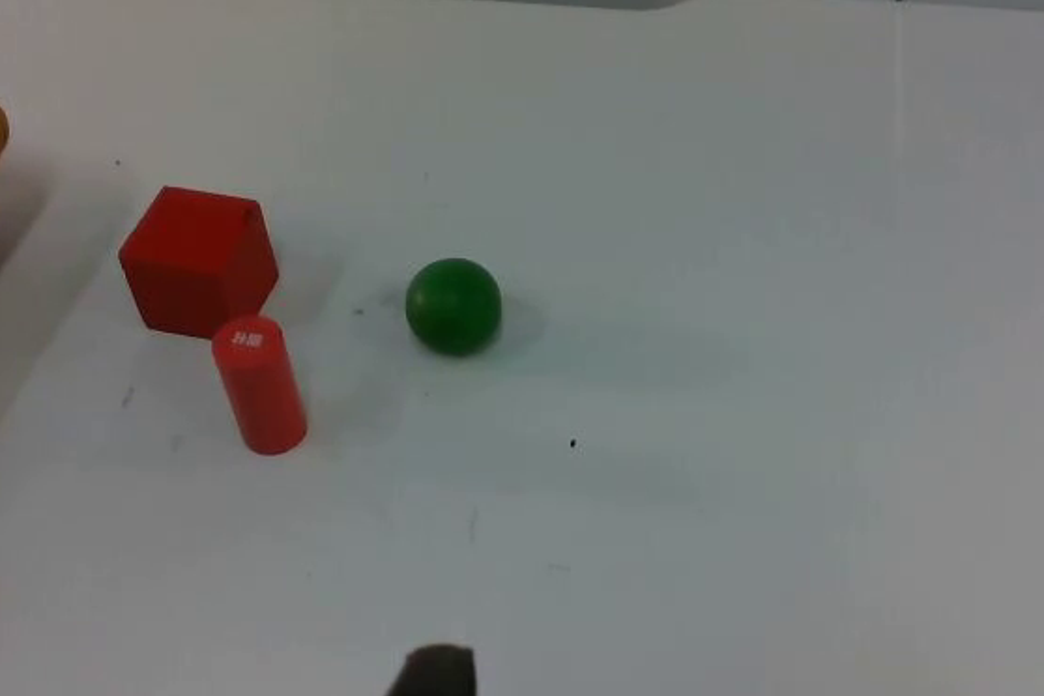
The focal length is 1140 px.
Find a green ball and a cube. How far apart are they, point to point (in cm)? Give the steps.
Green ball: at (451, 304), depth ≈ 50.7 cm
Cube: at (199, 261), depth ≈ 50.6 cm
Offset across the image ≈ 11.3 cm
Depth offset = 50.7 - 50.6 = 0.1 cm
Straight-line distance = sqrt(offset across the image^2 + depth offset^2) = sqrt(11.3^2 + 0.1^2) = 11.3 cm
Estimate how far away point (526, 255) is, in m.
0.576
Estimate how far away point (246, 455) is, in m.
0.493
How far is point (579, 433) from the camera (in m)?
0.499
